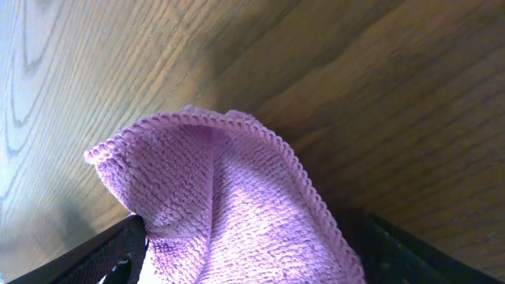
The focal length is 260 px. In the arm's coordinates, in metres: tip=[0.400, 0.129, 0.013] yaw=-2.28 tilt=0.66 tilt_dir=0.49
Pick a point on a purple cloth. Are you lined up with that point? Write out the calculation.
Purple cloth: pixel (200, 170)
Going straight down, the gripper lands at: (265, 222)
Gap right in the image ~ -0.025 m
Gap up in the image ~ 0.020 m
Image right, in the arm's axes = (cos(yaw), sin(yaw)) = (cos(-2.28), sin(-2.28)) = (-0.651, -0.759)
Image up, in the arm's axes = (-sin(yaw), cos(yaw)) = (0.759, -0.651)
Move = gap right * image right + gap up * image up = -0.025 * (-0.651, -0.759) + 0.020 * (0.759, -0.651) = (0.031, 0.006) m
Target = tip + move = (0.400, 0.129) + (0.031, 0.006) = (0.431, 0.135) m
Length of the move = sqrt(0.031**2 + 0.006**2) = 0.032 m
Lined up (within 0.02 m)? 0.032 >= 0.02, so no
